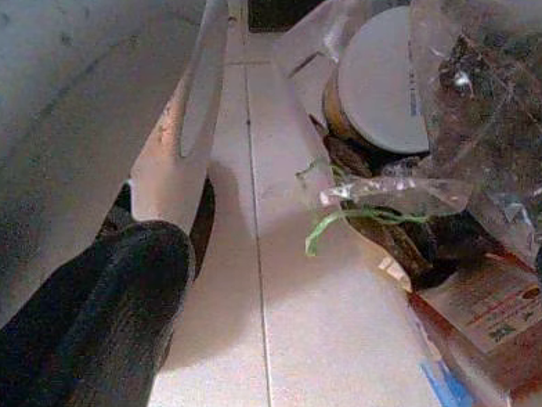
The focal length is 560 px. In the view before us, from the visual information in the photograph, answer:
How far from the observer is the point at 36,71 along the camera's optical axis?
4.23 inches

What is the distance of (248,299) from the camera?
55.0cm

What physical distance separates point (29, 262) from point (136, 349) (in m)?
0.028

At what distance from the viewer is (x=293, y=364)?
545mm

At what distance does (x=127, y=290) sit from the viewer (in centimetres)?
7.7

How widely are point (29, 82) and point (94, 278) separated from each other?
0.157 ft

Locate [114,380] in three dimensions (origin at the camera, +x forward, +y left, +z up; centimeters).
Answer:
(7.3, 2.0, -2.2)

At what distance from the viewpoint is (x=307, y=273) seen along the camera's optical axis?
550 mm

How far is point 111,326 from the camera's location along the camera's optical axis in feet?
0.234

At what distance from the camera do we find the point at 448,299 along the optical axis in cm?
27.3

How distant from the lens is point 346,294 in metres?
0.547

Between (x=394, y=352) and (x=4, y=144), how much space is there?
502 mm

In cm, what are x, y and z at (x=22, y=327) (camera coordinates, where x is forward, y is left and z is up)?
(6.9, 2.9, -1.5)

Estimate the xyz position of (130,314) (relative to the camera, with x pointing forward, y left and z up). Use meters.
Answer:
(0.078, 0.019, -0.015)

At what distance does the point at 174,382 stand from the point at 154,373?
0.482m

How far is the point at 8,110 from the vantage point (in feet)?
0.323

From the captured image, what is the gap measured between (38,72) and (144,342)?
0.057 meters
